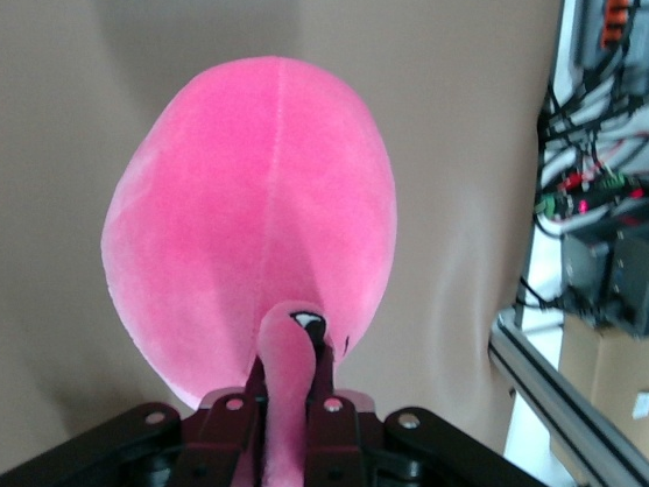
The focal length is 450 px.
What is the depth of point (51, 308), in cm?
46.6
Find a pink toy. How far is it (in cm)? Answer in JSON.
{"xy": [252, 212], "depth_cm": 17.9}
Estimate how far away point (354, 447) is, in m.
0.096
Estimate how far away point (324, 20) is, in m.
0.409
